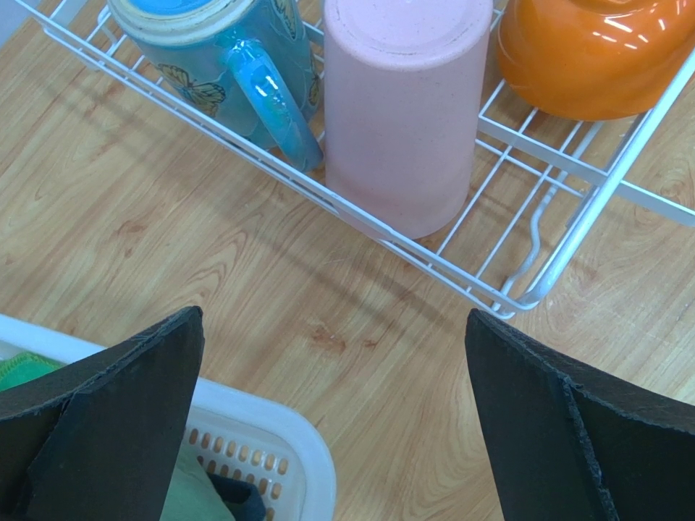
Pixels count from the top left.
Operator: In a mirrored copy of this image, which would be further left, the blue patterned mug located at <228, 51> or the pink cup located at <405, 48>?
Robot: The pink cup.
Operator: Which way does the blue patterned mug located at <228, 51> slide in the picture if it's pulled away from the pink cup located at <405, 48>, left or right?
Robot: Left.
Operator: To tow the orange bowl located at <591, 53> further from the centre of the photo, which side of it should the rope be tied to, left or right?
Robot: Right.
